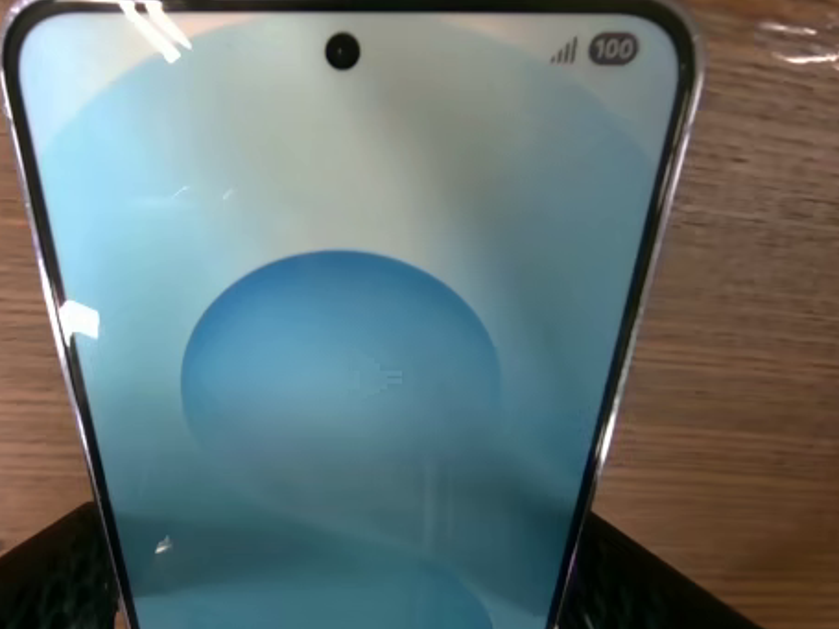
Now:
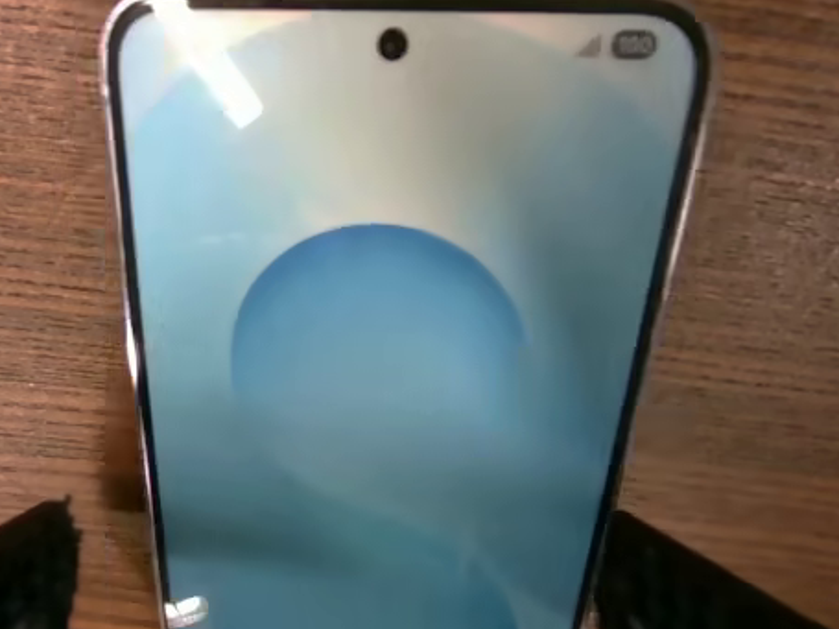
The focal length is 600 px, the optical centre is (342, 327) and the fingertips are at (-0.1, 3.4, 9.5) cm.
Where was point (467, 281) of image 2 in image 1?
[436, 303]
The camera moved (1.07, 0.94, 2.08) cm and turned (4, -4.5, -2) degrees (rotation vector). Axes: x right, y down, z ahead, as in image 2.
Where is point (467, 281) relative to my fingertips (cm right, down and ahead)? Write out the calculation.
In image 1: (436, 303)
Lens distortion: small
Without the rotation = (436, 303) rotated by (-4, 4.5, 2) degrees = (485, 349)
Parallax in y = 349 - 281 = 68 px
Pixels from centre = 349 - 327 = 22 px
Depth = (focal length * move down - pixels from centre * move ahead) / parallax = (600 * 0.94 - 22 * 2.08) / 68 = (564 - 45.76) / 68 = 518.24 / 68 = 7.6 cm
Right of the camera = (x - centre x) * depth / focal length = (467 - 342) * 7.6 / 600 = 1.6 cm
Down from the camera = (y - centre y) * depth / focal length = (281 - 327) * 7.6 / 600 = -0.6 cm
From the fingertips = (right, down, depth) - fingertips = (1.6, -0.6, 7.6) - (-0.1, 3.4, 9.5) = (1.7, -4.0, -1.9) cm
Between the fingers? no
